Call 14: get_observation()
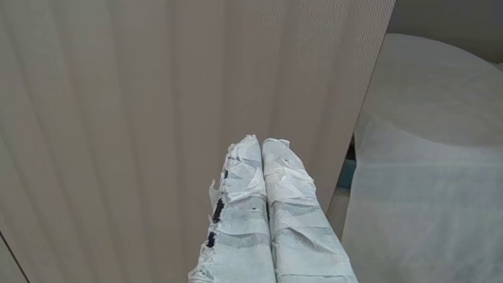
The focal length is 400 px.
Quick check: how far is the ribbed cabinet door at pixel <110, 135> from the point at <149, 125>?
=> I'd say 0.042 metres.
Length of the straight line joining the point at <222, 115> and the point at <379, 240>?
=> About 0.264 metres.
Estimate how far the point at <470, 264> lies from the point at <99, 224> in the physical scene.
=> Roughly 0.471 metres in a straight line.
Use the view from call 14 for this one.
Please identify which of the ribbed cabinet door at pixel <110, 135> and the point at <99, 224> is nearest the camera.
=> It's the ribbed cabinet door at pixel <110, 135>.
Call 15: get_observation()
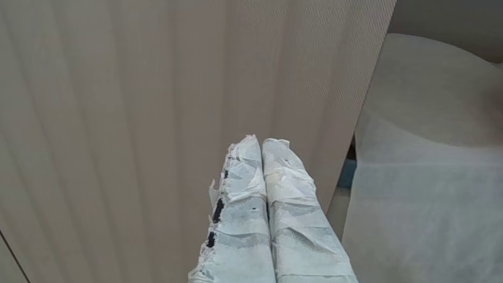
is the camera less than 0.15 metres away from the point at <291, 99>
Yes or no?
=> No.
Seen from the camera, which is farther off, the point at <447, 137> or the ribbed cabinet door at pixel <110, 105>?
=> The point at <447, 137> is further away.
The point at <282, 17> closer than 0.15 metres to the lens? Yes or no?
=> No.
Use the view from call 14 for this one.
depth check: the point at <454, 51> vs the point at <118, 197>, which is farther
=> I'd go with the point at <454, 51>.
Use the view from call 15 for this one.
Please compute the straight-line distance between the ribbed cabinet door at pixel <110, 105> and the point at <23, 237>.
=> About 0.260 metres, straight-line.
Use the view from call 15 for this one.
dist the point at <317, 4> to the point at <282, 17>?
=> About 0.026 metres, straight-line.
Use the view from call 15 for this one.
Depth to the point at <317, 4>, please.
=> Close to 0.301 metres.
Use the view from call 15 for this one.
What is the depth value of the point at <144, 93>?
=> 0.348 metres, roughly.
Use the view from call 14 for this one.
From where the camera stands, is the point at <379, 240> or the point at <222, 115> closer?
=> It's the point at <222, 115>.
